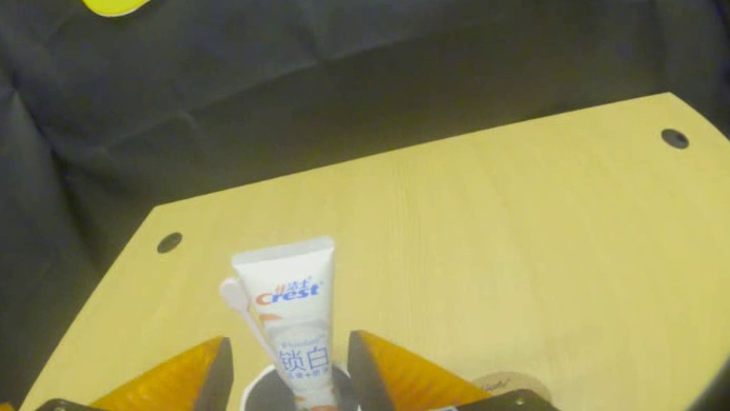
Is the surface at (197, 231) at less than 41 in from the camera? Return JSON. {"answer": true}
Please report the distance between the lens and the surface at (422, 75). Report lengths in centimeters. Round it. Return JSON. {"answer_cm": 52}
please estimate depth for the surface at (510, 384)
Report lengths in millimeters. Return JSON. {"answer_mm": 212}
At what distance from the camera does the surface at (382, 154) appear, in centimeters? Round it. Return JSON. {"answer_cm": 57}
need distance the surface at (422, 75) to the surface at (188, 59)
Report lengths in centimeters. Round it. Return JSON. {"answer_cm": 41}
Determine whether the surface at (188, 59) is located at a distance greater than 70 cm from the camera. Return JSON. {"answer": false}
